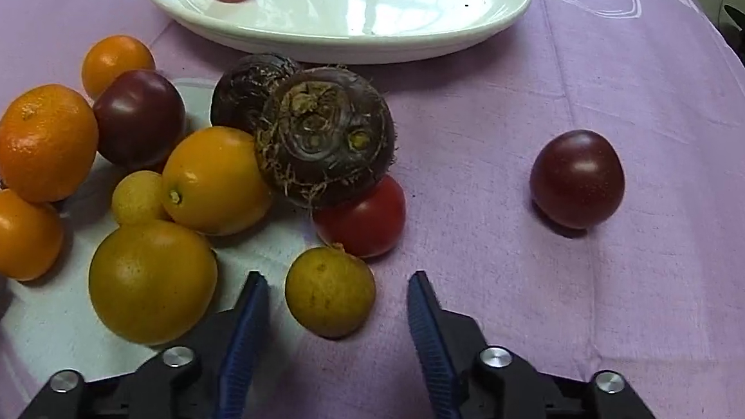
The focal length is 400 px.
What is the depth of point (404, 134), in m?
0.172
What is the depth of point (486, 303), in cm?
12.6
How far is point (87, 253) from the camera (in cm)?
13.1
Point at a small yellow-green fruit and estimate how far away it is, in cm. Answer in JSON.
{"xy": [330, 300], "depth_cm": 10.7}
